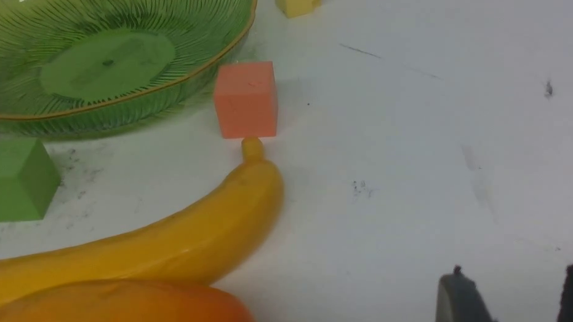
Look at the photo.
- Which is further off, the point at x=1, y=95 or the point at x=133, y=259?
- My answer is the point at x=1, y=95.
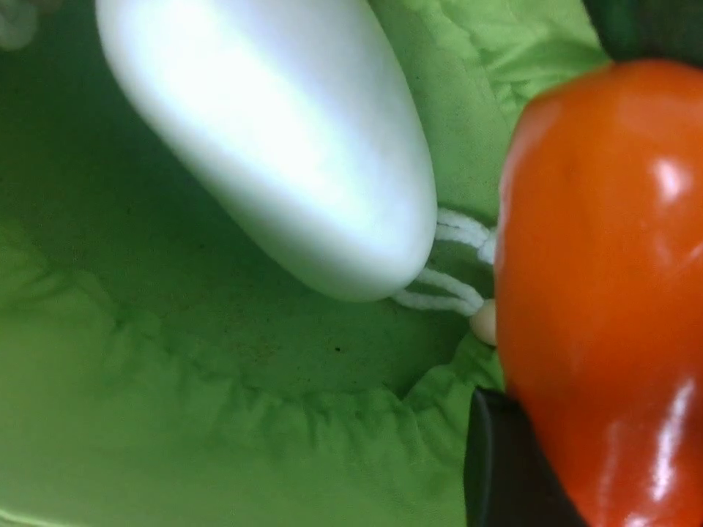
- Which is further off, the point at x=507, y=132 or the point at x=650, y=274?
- My answer is the point at x=507, y=132.
